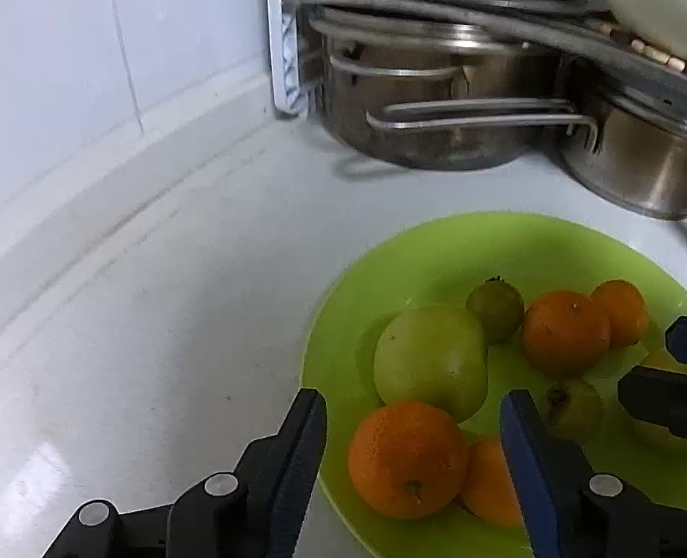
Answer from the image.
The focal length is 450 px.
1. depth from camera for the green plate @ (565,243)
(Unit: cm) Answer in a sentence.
Relative to the camera, the green plate @ (565,243) sits at a depth of 24.4 centimeters.
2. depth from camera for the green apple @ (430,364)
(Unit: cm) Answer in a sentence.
Relative to the camera, the green apple @ (430,364) sits at a depth of 16.0 centimeters.
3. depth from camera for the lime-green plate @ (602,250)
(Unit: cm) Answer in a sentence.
Relative to the camera, the lime-green plate @ (602,250) sits at a depth of 23.6 centimeters.
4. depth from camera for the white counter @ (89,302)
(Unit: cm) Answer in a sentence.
Relative to the camera, the white counter @ (89,302) sits at a depth of 25.4 centimeters.
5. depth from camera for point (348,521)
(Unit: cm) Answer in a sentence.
Relative to the camera, point (348,521) sits at a depth of 14.5 centimeters.
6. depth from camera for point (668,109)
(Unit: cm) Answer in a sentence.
Relative to the camera, point (668,109) sits at a depth of 22.4 centimeters.
